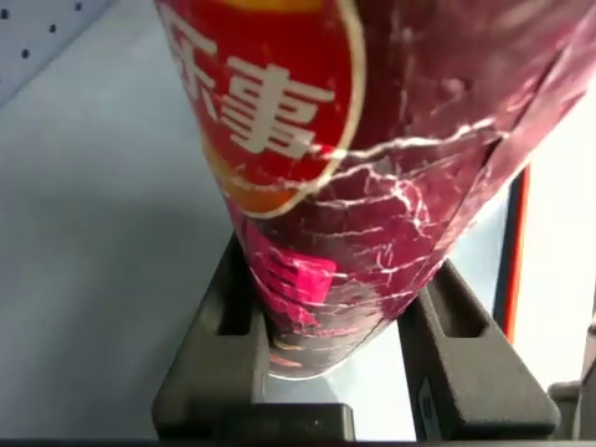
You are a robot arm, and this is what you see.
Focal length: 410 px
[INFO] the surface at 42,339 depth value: 6.9 in
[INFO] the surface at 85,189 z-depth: 8.3 in
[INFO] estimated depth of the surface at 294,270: 2.6 in
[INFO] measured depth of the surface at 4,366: 6.7 in
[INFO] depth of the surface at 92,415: 6.4 in
